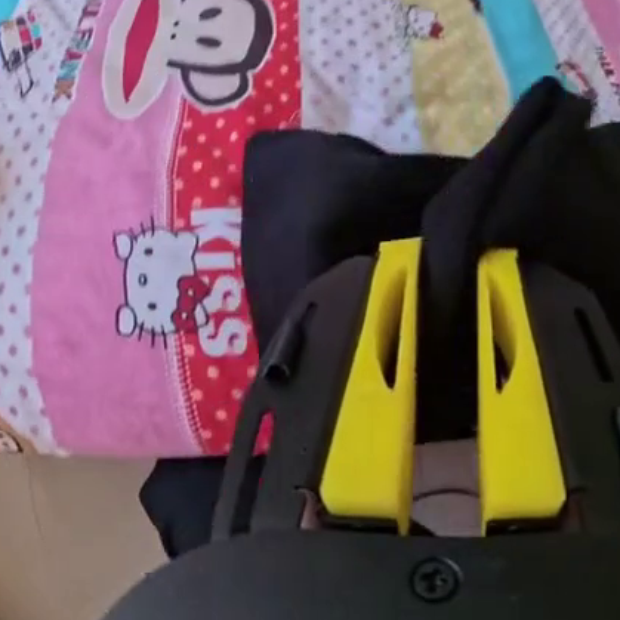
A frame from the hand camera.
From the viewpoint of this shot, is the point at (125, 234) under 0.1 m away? no
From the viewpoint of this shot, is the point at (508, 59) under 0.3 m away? no
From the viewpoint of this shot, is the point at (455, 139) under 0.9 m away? yes
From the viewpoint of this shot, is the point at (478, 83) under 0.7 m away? yes
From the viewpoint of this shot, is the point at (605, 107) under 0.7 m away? yes
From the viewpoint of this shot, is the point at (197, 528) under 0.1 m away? no
